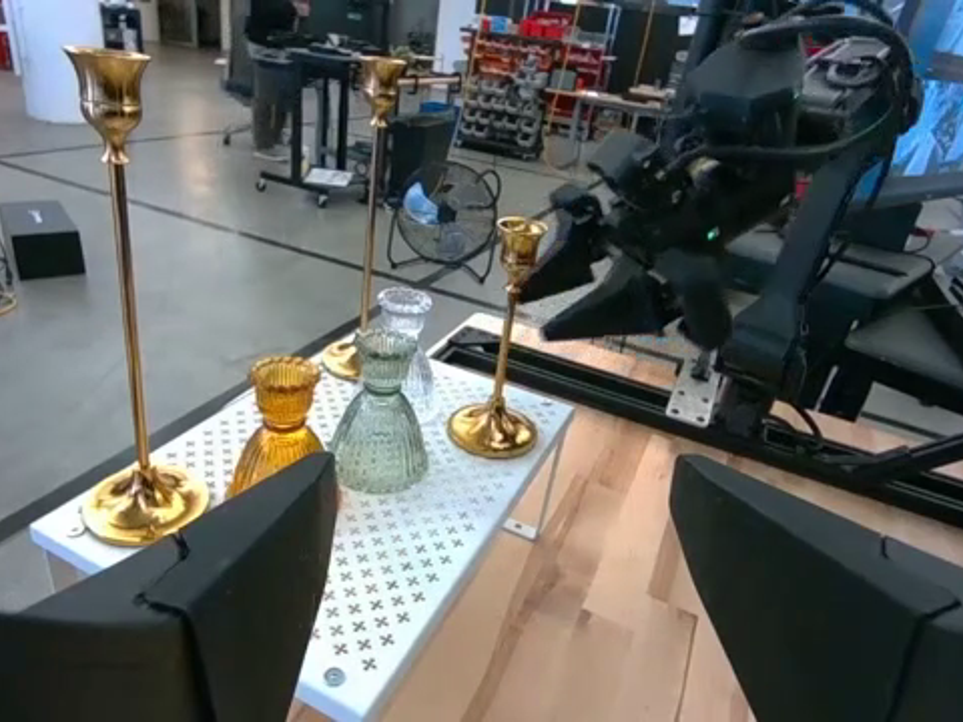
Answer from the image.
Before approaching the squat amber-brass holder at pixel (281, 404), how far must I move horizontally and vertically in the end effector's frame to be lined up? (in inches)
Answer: It's 3.8 inches left and 3.0 inches down in the gripper's frame.
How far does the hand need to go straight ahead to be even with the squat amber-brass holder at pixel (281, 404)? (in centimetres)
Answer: 20.8 centimetres more.
